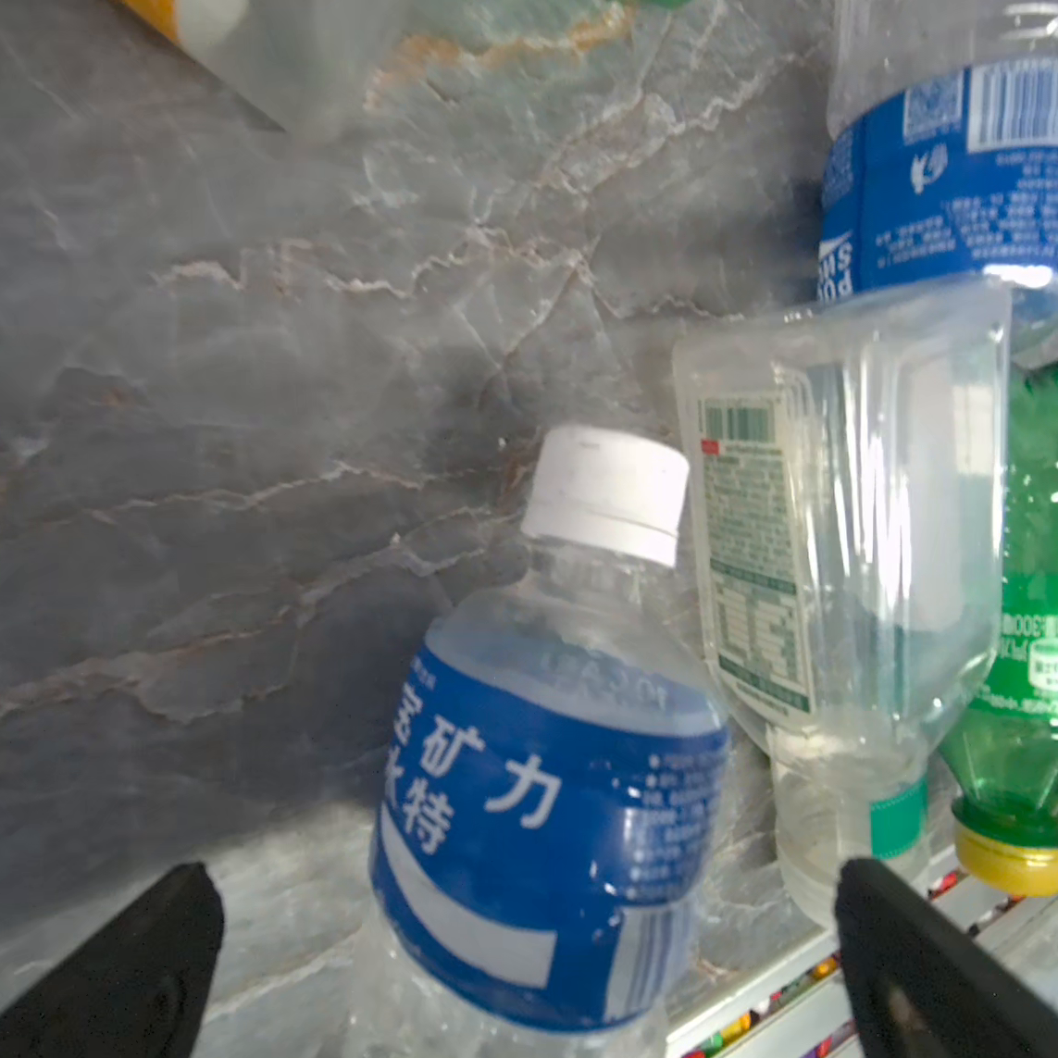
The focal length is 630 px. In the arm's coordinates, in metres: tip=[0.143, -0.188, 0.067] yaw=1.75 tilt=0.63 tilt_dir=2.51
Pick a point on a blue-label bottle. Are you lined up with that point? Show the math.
Blue-label bottle: pixel (547, 816)
Going straight down, the gripper lands at: (503, 902)
Gap right in the picture ≈ 0.007 m
Gap up in the picture ≈ 0.012 m
Picture right, in the arm's axes = (cos(yaw), sin(yaw)) = (cos(1.75), sin(1.75)) = (-0.178, 0.984)
Picture up, in the arm's axes = (-sin(yaw), cos(yaw)) = (-0.984, -0.178)
Move = gap right × picture right + gap up × picture up = 0.007 × (-0.178, 0.984) + 0.012 × (-0.984, -0.178) = (-0.013, 0.005) m
Target = tip + move = (0.143, -0.188) + (-0.013, 0.005) = (0.130, -0.183) m
Distance to move = √((-0.013)² + 0.005²) = 0.014 m
Lined up (within 0.02 m)? 0.014 < 0.02, so yes
